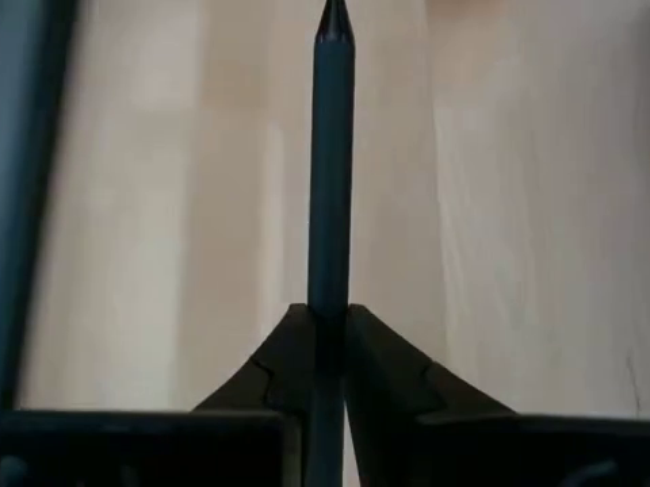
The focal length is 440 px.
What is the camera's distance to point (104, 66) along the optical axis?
301 mm

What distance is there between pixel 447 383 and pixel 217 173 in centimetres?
22.1

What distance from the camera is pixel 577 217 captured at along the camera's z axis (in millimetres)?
218

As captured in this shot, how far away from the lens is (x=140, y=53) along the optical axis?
298 mm

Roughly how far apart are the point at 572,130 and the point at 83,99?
1.002 feet

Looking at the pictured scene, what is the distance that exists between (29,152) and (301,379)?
0.971 feet

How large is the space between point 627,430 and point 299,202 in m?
0.217

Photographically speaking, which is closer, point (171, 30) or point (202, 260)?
point (202, 260)

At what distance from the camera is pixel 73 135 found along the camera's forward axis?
290 millimetres

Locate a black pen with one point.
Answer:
(329, 161)

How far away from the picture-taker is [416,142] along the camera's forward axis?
0.243 metres

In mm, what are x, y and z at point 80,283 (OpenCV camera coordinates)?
(-152, 25, 259)

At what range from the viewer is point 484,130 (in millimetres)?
238

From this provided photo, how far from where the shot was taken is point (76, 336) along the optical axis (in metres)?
0.250

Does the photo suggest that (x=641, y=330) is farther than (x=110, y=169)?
No

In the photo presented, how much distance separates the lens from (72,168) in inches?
11.14

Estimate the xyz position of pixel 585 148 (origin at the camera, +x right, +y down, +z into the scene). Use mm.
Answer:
(127, -47, 226)

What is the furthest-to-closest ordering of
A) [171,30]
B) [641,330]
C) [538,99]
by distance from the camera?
[171,30] → [538,99] → [641,330]
